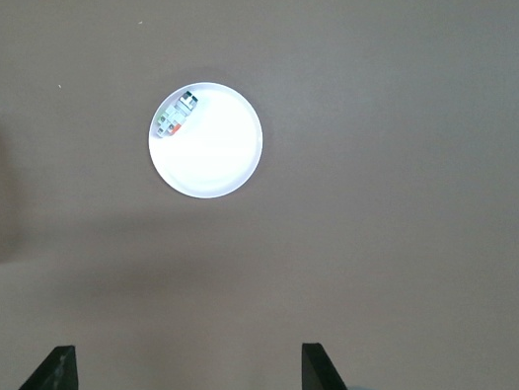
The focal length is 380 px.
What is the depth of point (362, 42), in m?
0.607
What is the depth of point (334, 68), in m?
0.614
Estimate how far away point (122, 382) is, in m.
0.707
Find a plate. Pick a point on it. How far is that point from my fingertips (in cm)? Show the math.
Where the fingertips would meet: at (189, 352), depth ~ 16.4 cm
Plate: at (210, 156), depth ~ 63.7 cm
Ahead = object depth - fingertip depth = 63.7 - 16.4 = 47.3 cm
Right of the fingertips ~ 0.4 cm
Down from the fingertips ~ -15.4 cm
Total distance = sqrt(ahead**2 + right**2 + down**2) = sqrt(47.3**2 + 0.4**2 + (-15.4)**2) = 49.7 cm
